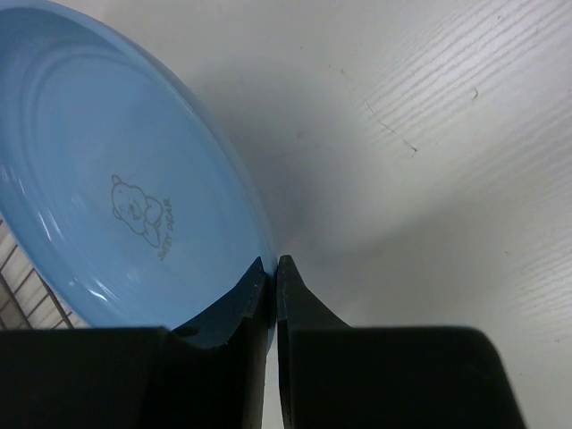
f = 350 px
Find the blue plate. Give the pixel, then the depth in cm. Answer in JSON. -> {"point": [108, 179], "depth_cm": 20.1}
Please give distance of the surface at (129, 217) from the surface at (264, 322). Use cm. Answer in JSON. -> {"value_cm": 14.5}
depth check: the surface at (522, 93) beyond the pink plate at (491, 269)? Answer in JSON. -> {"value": null}
